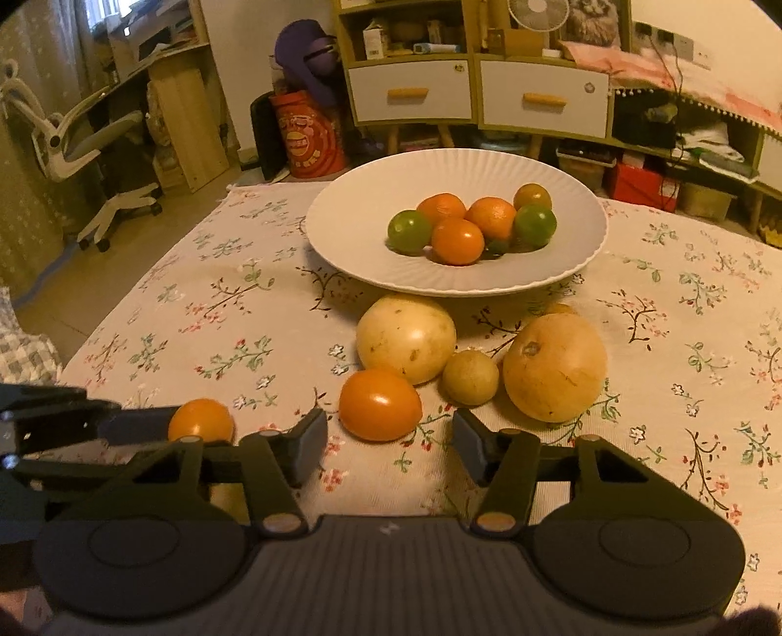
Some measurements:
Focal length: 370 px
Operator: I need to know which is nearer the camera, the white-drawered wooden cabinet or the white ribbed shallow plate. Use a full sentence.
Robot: Weighing the white-drawered wooden cabinet against the white ribbed shallow plate for camera distance, the nearer is the white ribbed shallow plate.
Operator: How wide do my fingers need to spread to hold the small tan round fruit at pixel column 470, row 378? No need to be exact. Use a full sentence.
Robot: Measured across, the small tan round fruit at pixel column 470, row 378 comes to 0.03 metres.
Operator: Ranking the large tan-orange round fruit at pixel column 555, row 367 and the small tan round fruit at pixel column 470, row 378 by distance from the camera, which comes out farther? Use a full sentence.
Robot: Between the large tan-orange round fruit at pixel column 555, row 367 and the small tan round fruit at pixel column 470, row 378, the object deeper in the scene is the small tan round fruit.
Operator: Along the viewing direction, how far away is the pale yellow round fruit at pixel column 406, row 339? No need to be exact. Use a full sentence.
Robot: The camera is separated from the pale yellow round fruit at pixel column 406, row 339 by 0.17 metres.
